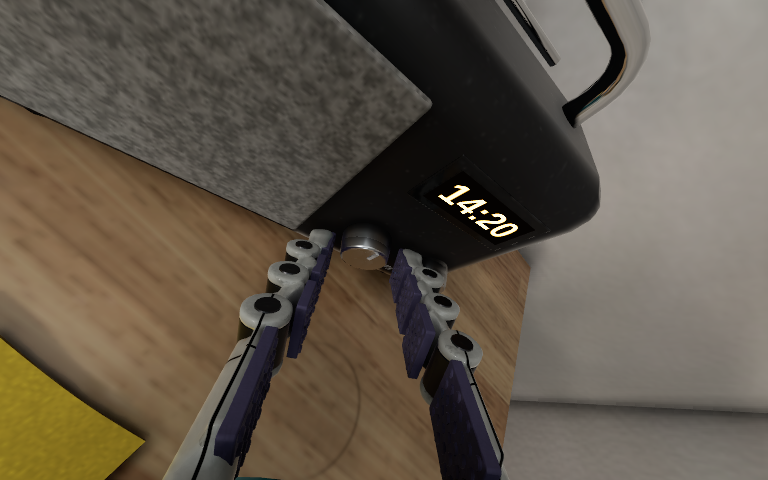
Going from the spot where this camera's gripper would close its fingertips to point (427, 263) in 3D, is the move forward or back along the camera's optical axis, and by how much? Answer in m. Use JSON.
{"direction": "forward", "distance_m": 0.025}

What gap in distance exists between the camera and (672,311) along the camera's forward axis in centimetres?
36.6

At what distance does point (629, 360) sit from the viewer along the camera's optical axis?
0.44 metres

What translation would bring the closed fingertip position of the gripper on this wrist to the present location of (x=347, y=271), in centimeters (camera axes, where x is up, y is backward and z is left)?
(-0.6, -6.8, 1.7)

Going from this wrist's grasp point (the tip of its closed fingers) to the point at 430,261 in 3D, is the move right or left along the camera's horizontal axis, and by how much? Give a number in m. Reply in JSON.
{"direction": "right", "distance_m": 0.039}

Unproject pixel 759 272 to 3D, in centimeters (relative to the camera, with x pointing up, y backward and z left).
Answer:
(-3.4, -30.1, -38.9)

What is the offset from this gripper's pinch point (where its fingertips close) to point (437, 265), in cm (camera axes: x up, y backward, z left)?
(0.2, -2.6, -4.3)

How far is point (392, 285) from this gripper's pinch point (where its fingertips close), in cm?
2.1

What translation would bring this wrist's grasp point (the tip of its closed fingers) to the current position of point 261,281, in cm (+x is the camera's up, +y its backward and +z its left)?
(-0.8, -2.6, 6.3)

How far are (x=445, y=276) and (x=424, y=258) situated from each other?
17 mm

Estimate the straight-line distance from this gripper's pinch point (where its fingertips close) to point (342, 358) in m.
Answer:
0.07

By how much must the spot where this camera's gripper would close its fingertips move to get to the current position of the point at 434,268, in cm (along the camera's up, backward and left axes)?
(0.0, -2.5, -4.1)

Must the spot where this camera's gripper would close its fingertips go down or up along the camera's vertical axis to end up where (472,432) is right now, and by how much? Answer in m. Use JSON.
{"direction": "down", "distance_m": 0.028}

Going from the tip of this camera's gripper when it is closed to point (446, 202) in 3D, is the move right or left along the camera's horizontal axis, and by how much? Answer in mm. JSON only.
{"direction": "right", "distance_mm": 39}

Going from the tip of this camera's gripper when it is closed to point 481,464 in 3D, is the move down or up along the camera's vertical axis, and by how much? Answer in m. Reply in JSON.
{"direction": "down", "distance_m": 0.031}

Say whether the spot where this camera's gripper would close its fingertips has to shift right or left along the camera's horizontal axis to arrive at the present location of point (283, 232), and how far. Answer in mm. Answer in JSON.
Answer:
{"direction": "left", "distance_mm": 57}

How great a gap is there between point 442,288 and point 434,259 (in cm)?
1.9

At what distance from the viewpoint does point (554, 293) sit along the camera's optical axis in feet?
1.41

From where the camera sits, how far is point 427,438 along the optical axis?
210 millimetres
